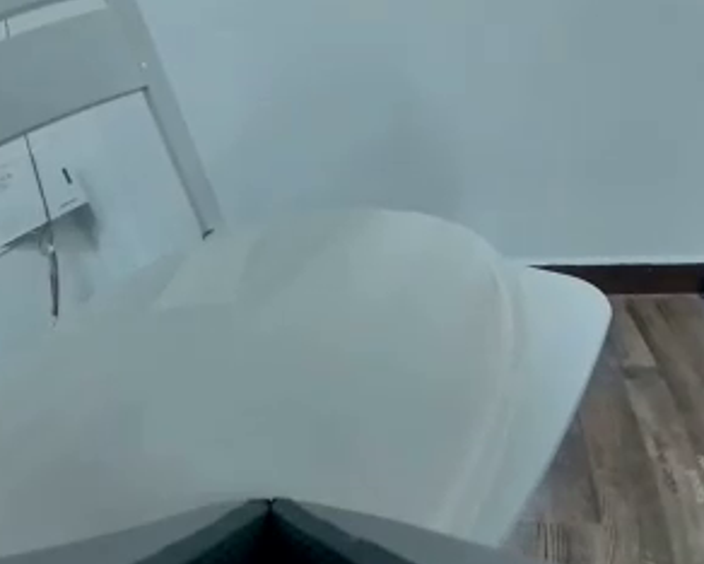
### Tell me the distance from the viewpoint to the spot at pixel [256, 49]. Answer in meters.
0.705 meters.

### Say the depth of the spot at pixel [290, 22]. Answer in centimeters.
67.2 centimeters.

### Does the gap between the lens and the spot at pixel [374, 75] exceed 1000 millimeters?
No.

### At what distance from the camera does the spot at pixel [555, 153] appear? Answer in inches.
28.3 inches.

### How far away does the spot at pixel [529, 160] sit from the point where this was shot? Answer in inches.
29.0 inches.

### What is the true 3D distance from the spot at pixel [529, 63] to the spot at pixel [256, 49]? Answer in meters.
0.536 meters.

